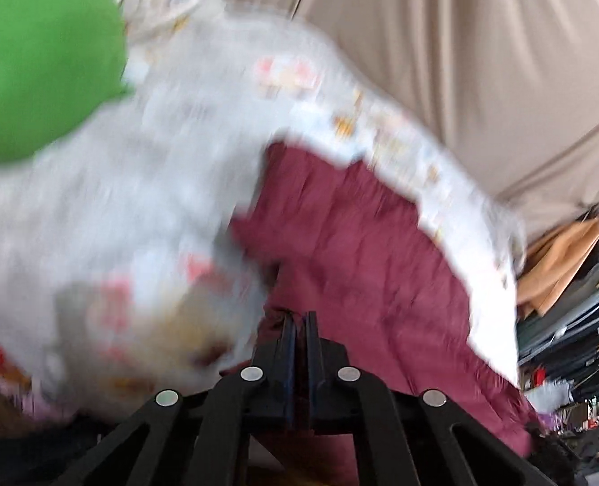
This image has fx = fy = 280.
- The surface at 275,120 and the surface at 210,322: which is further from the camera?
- the surface at 275,120
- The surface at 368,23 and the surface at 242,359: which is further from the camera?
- the surface at 368,23
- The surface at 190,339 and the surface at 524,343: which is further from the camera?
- the surface at 524,343
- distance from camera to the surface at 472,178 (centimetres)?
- I'd estimate 84.4 centimetres.
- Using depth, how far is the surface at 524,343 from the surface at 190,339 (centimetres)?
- It's about 134.7 centimetres.
